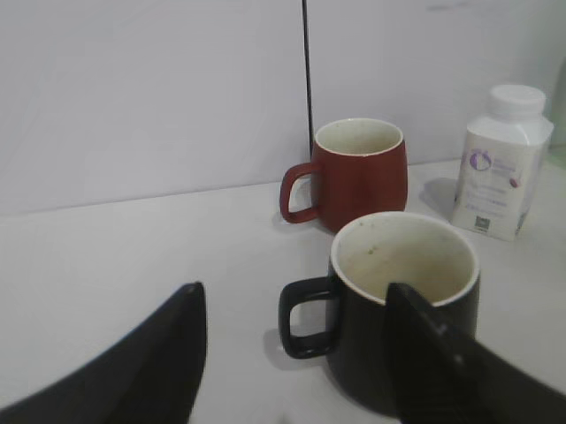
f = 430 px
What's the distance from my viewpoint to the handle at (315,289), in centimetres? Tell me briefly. The camera sees the handle at (315,289) at a depth of 24.6 cm.
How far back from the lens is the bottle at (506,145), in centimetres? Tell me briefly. In camera coordinates, the bottle at (506,145) has a depth of 33.9 cm.
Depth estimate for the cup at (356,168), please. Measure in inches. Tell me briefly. The camera is separated from the cup at (356,168) by 14.0 in.
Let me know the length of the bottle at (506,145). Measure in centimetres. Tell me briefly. Physically, the bottle at (506,145) is about 12.4 cm in length.
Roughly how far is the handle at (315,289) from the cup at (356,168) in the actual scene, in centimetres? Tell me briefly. Going straight from the handle at (315,289) to the cup at (356,168) covers 14.0 cm.
